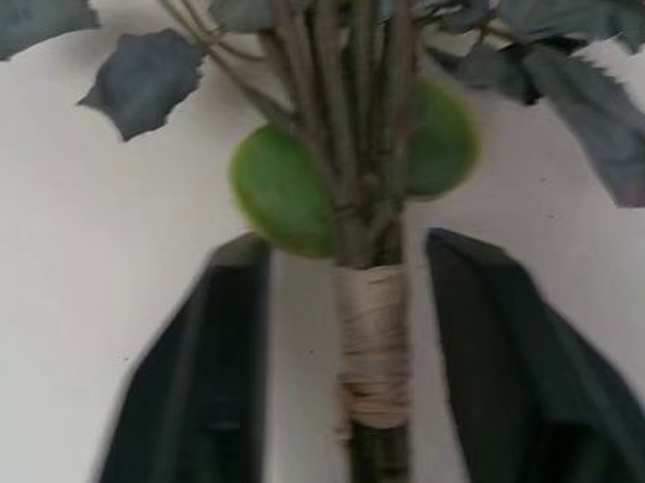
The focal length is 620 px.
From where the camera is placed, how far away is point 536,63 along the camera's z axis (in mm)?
125

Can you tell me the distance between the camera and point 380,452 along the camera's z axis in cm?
10.0

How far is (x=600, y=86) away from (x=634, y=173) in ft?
0.059

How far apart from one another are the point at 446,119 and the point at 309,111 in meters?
0.030

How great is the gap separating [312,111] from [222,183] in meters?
0.024

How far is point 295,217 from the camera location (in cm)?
11.4

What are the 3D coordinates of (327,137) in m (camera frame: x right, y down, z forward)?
(0.001, -0.019, 0.114)

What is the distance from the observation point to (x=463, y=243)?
0.107 m

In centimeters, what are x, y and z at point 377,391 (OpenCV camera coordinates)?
(0.9, 2.5, 10.3)

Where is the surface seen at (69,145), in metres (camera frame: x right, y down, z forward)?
(-0.054, -0.020, 0.126)

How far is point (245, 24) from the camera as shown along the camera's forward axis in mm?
111

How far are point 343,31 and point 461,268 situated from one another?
0.049m

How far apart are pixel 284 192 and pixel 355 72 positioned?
0.026 meters

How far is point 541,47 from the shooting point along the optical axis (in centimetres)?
12.5

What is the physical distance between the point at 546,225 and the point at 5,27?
11.4 centimetres

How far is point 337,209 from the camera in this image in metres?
0.113

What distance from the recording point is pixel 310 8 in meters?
0.110

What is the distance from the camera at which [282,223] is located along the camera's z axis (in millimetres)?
114
